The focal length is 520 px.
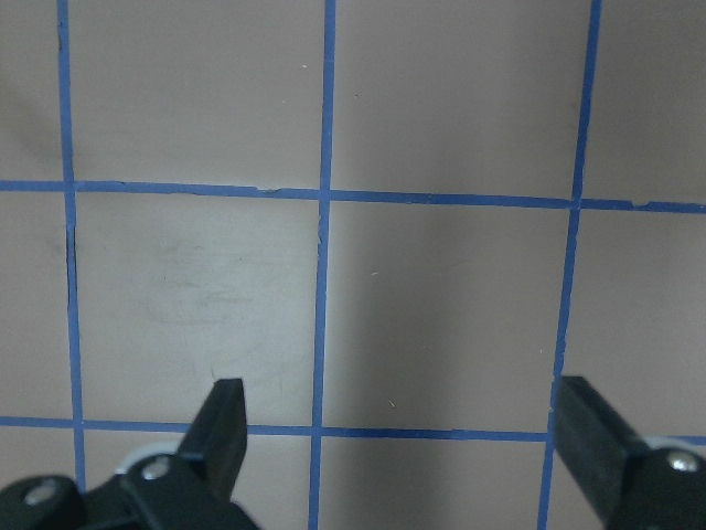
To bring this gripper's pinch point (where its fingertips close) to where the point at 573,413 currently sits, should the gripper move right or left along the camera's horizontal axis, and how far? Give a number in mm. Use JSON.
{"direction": "right", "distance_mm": 42}

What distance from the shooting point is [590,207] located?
0.487m

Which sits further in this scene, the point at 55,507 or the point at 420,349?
the point at 420,349

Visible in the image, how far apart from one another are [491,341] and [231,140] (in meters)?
0.312

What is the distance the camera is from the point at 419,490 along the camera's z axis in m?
0.526

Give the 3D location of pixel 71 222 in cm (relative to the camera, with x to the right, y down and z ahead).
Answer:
(-27.2, -3.8, 48.2)

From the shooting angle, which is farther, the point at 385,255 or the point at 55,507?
the point at 385,255

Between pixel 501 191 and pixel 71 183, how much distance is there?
400mm

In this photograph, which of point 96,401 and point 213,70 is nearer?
point 213,70

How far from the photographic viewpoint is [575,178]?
483mm

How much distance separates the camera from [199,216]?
1.587 ft

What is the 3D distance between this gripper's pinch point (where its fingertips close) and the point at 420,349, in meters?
0.352

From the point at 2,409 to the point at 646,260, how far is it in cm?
64.6

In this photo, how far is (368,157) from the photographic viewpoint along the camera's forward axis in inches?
18.82

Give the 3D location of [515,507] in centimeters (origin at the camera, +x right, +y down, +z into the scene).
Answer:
(15.8, 25.1, 53.0)

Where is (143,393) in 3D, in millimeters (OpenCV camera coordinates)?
(-215, 128, 508)

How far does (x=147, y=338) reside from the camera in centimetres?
50.0

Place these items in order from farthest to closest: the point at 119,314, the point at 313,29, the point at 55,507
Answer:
the point at 119,314 > the point at 313,29 > the point at 55,507

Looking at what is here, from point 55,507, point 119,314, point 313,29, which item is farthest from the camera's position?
point 119,314

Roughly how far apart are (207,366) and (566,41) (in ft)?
1.484

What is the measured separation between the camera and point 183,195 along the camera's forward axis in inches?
18.92

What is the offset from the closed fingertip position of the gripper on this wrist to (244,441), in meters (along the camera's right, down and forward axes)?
(-0.045, 0.011, -0.014)

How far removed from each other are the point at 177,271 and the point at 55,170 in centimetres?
14.3

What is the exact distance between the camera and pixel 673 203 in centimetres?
48.8

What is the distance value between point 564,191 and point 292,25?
0.291 meters

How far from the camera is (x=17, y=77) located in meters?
0.463

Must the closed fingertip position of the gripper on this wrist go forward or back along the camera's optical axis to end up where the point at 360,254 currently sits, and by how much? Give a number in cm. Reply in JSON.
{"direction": "forward", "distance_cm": 33.2}
